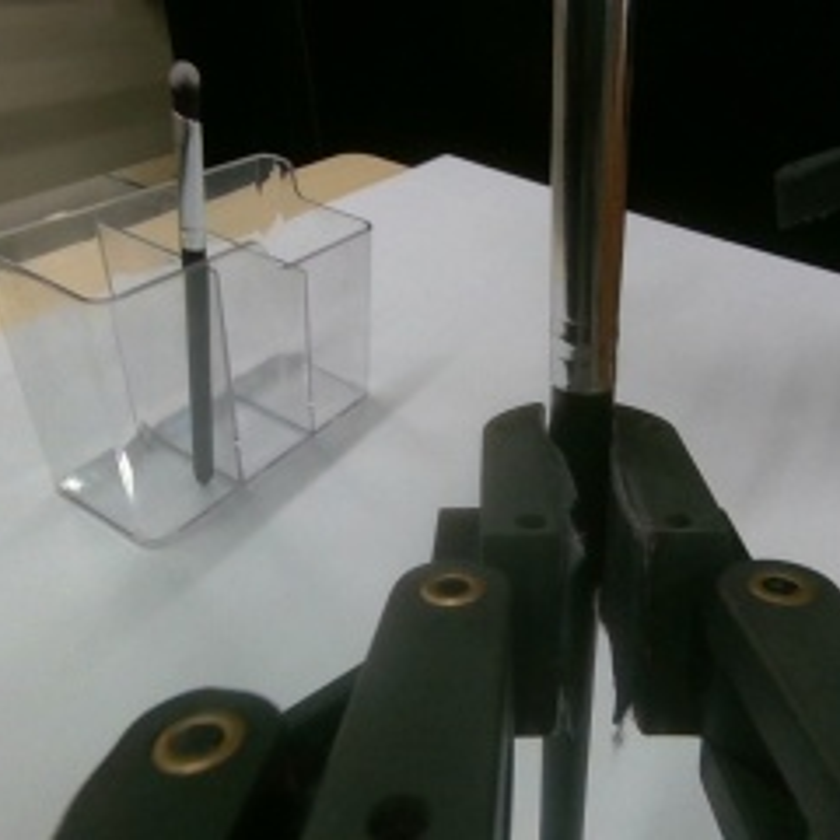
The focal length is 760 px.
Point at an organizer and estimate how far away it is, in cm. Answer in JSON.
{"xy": [162, 348], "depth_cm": 23.6}
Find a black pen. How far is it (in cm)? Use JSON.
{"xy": [183, 75], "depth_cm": 20.5}
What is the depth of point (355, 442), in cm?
33.0
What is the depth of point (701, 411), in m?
0.380
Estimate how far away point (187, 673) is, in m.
0.233
